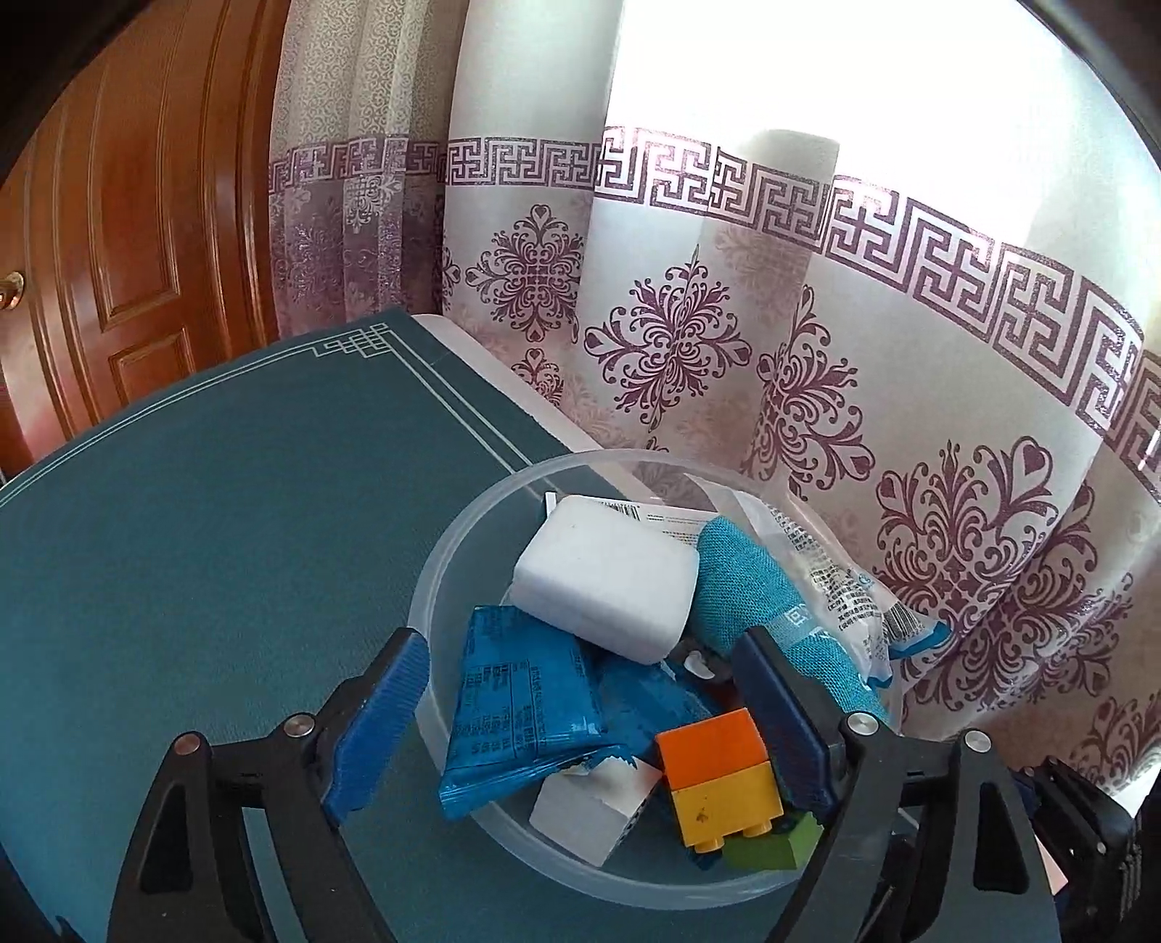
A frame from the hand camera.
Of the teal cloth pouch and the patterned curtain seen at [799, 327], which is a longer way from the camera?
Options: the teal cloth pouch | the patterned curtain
the patterned curtain
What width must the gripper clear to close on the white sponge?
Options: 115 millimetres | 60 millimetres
60 millimetres
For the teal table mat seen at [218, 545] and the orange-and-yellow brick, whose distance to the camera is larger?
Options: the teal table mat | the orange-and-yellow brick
the teal table mat
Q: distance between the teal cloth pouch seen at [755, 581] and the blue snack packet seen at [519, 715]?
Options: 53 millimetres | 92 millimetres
92 millimetres
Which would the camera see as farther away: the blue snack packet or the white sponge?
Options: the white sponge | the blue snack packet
the white sponge
